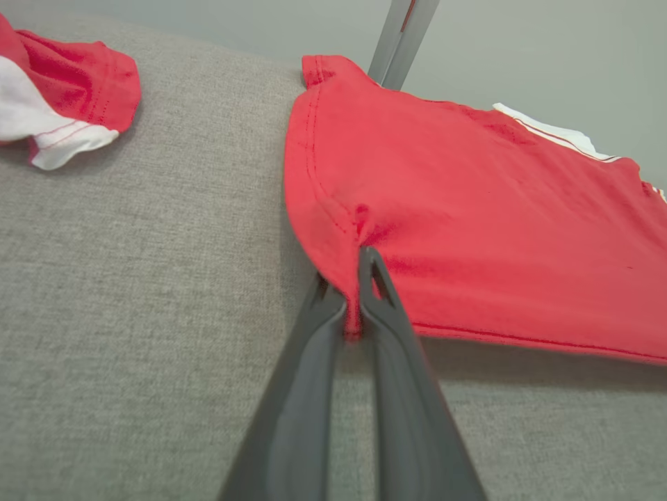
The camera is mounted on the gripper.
Operator: Need the closer of the surface at <599, 271> and the surface at <500, 454> to the camera.
1) the surface at <599, 271>
2) the surface at <500, 454>
Robot: 2)
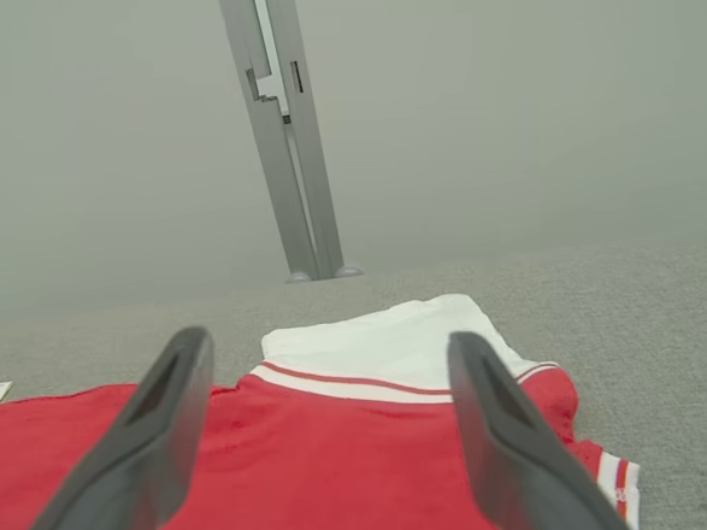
Operator: Need the closer of the surface at <289, 46> and the surface at <11, 269> to the camera.
1) the surface at <289, 46>
2) the surface at <11, 269>
Robot: 1)
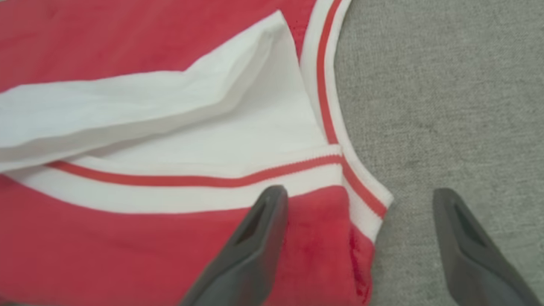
Operator: Need the closer of the surface at <382, 219> and the surface at <7, 8> to the camera.
1) the surface at <7, 8>
2) the surface at <382, 219>
Robot: 2)
